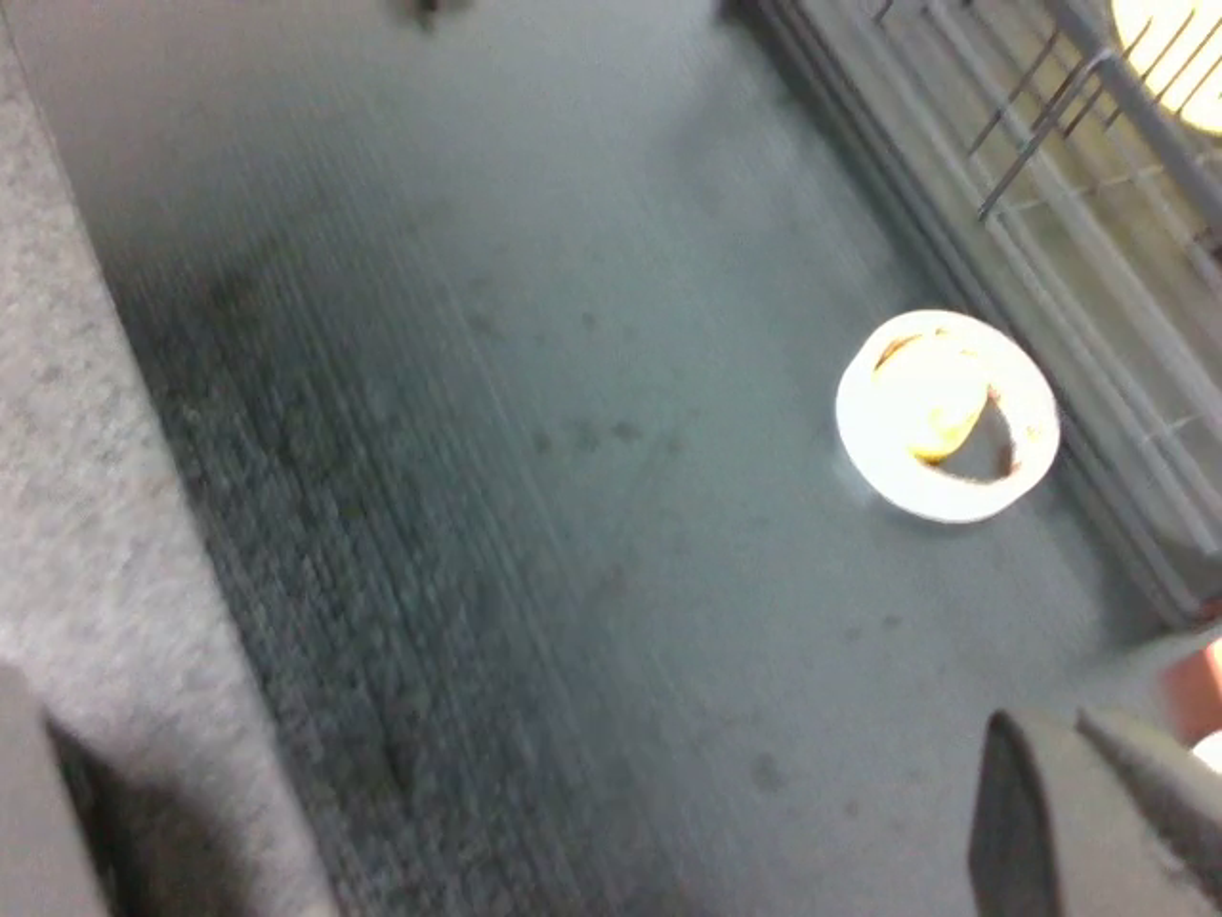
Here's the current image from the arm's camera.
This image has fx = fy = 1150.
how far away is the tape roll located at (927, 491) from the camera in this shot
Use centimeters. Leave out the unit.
48.2
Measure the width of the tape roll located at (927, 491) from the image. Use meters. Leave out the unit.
0.091
